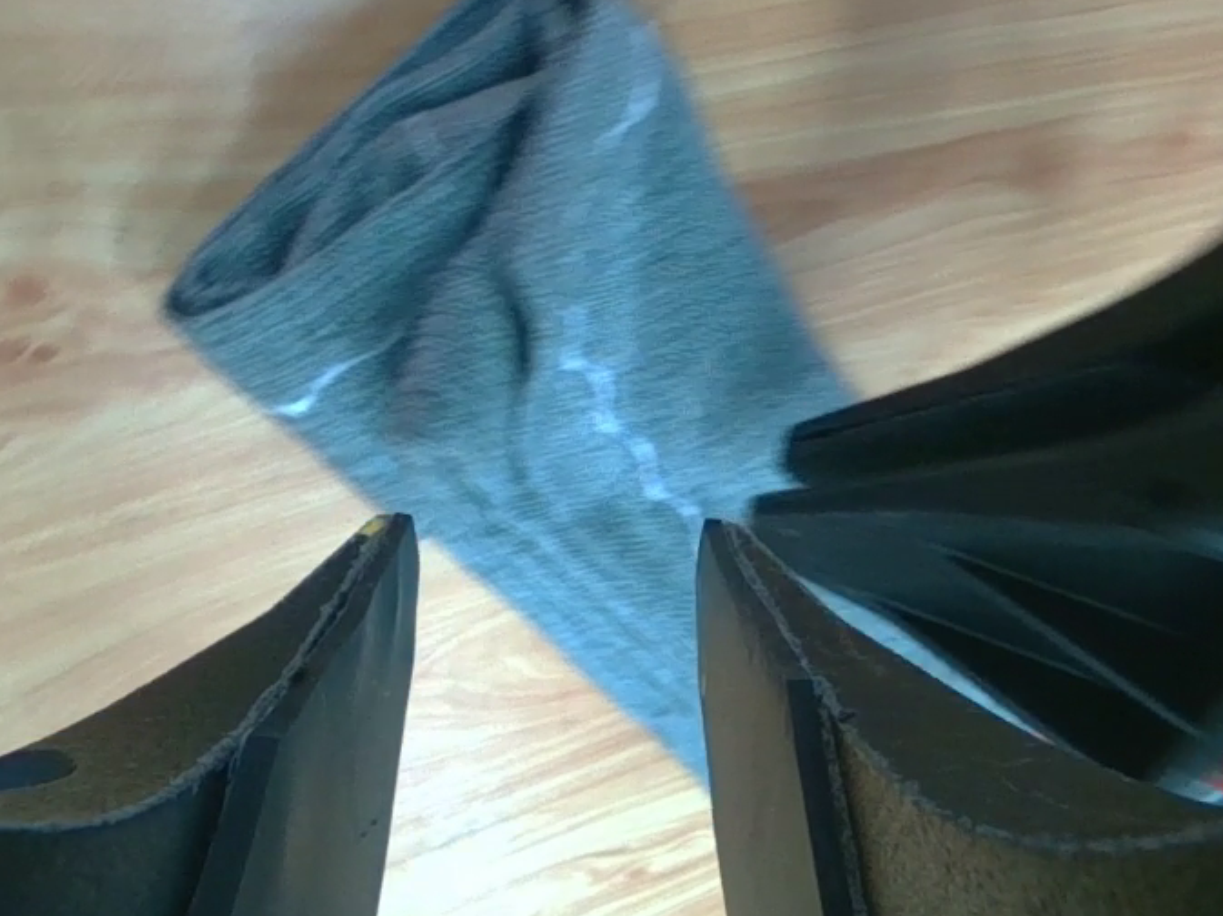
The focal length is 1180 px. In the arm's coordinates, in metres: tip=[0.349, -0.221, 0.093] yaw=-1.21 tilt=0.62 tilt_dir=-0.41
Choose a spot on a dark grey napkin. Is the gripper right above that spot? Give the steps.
Dark grey napkin: pixel (484, 293)
Spot straight below the gripper: (372, 338)
Gap right in the image ≈ 0.020 m
Gap up in the image ≈ 0.007 m
Image right, in the arm's axes = (cos(yaw), sin(yaw)) = (cos(-1.21), sin(-1.21)) = (0.353, -0.936)
Image up, in the arm's axes = (-sin(yaw), cos(yaw)) = (0.936, 0.353)
Move = gap right × image right + gap up × image up = 0.020 × (0.353, -0.936) + 0.007 × (0.936, 0.353) = (0.014, -0.016) m
New position = tip + move = (0.349, -0.221) + (0.014, -0.016) = (0.363, -0.237) m
Length of the move = √(0.014² + (-0.016)²) = 0.021 m
Lined up (within 0.02 m)? 0.021 ≥ 0.02, so no
